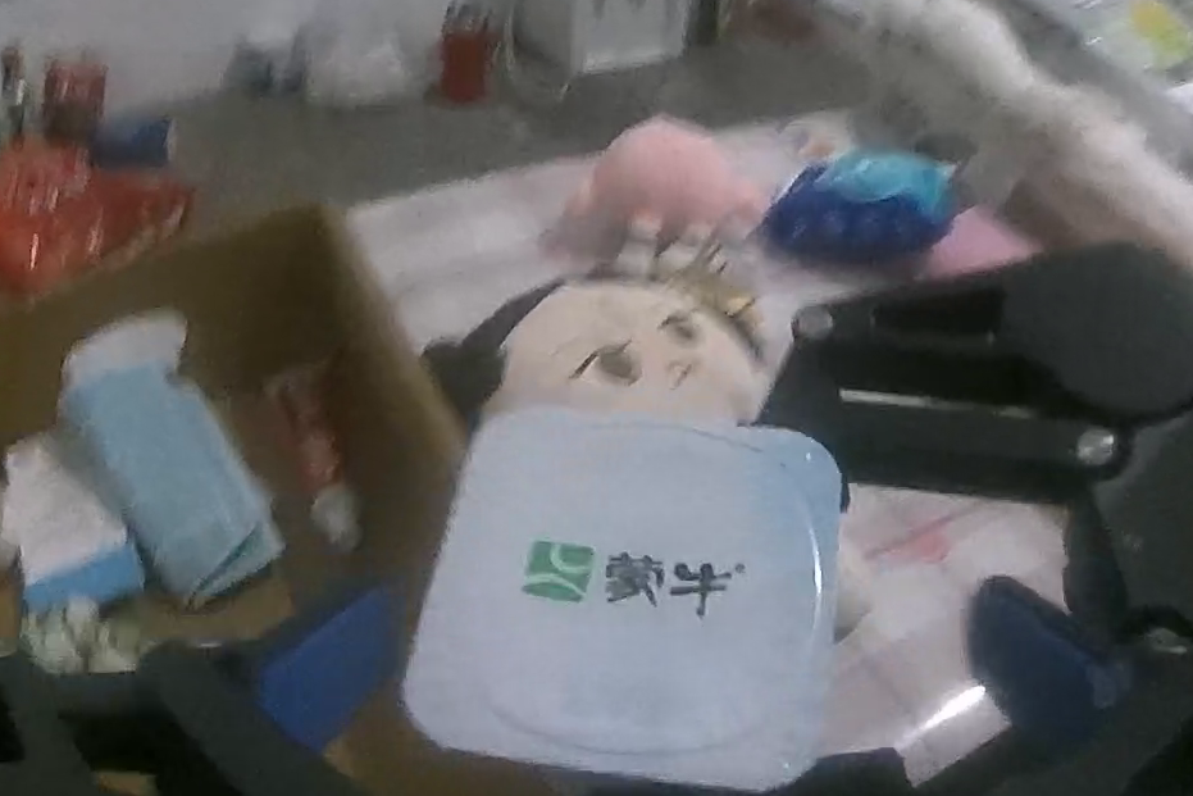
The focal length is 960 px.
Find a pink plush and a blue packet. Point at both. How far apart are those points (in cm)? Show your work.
Pink plush: pixel (665, 182), depth ≈ 64.7 cm
Blue packet: pixel (860, 208), depth ≈ 64.7 cm
Offset across the image ≈ 13.5 cm
Depth offset = 64.7 - 64.7 = 0.0 cm
Straight-line distance = √(offset across the image² + depth offset²) = √(13.5² + 0.0²) = 13.5 cm
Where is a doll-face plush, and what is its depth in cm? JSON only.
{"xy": [633, 349], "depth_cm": 44.4}
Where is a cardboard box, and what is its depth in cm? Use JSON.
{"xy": [262, 285], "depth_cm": 52.2}
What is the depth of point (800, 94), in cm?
186.6
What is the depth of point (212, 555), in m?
0.436
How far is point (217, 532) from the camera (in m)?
0.441
